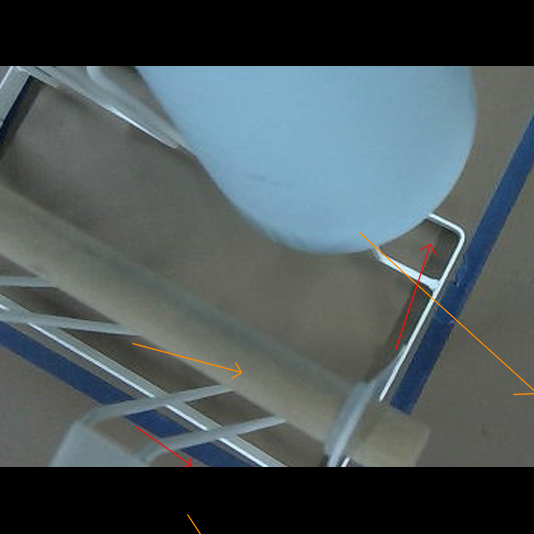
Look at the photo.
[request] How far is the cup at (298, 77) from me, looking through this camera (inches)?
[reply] 4.7 inches
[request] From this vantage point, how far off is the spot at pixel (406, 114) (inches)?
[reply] 5.5 inches
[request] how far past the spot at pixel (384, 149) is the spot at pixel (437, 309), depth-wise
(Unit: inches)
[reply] 6.5 inches
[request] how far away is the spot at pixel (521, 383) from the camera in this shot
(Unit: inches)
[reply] 11.8 inches
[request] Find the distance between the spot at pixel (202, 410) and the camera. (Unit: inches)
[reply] 12.8 inches
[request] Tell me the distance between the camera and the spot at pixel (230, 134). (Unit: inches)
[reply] 5.3 inches
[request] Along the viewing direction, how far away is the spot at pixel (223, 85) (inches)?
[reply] 4.8 inches
